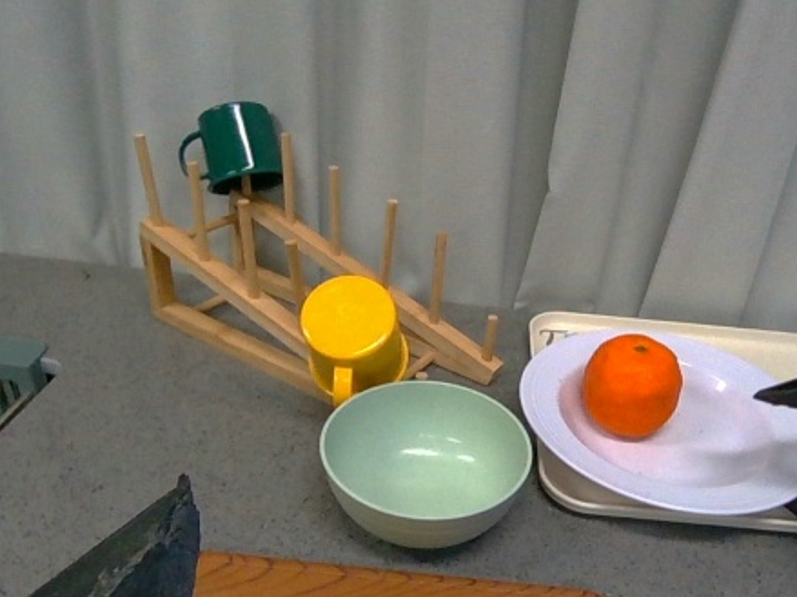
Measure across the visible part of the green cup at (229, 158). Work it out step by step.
True size ≈ 8.0 cm
Opposite edges: (226, 104), (232, 191)
Size in the image = √((232 - 226)² + (191 - 104)²) = 87 px
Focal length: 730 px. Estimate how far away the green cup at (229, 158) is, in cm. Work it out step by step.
Depth = focal length × true size / size in the image = 730 × 8.0 / 87 = 67.1 cm
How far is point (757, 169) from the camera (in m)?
0.643
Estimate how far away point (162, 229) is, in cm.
64.1
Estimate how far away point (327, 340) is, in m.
0.510
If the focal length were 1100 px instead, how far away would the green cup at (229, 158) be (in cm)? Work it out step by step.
Depth = focal length × true size / size in the image = 1100 × 8.0 / 87 = 101.1 cm
